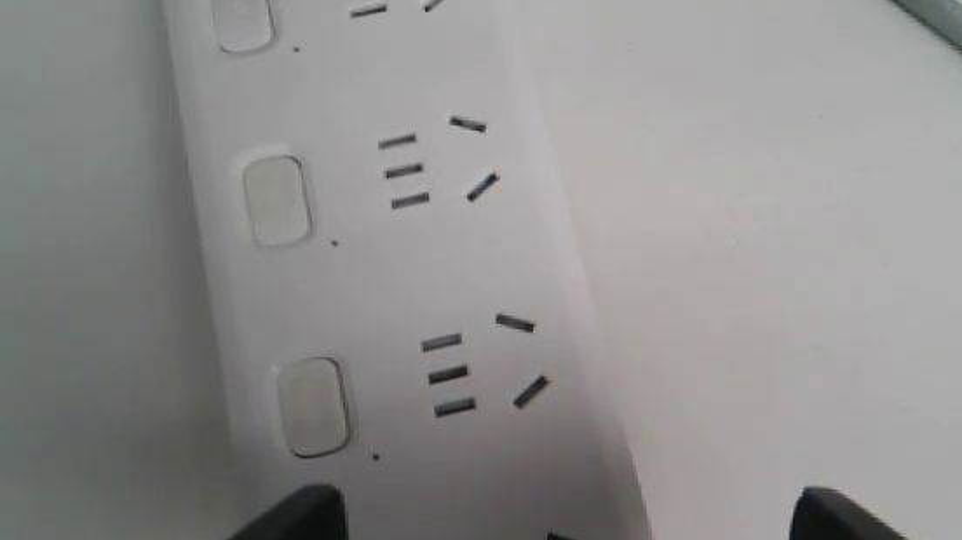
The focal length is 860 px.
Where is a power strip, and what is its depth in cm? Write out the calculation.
Location: (401, 293)
Endpoints: (232, 420), (599, 360)
Apparent size = sqrt((599 - 232)^2 + (420 - 360)^2) = 372 px
Actual size: about 7.0 cm
Depth = focal length * actual size / apparent size = 860 * 7.0 / 372 = 16.2 cm
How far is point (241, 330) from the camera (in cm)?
16.5
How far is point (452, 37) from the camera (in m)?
0.175
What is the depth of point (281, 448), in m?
0.160
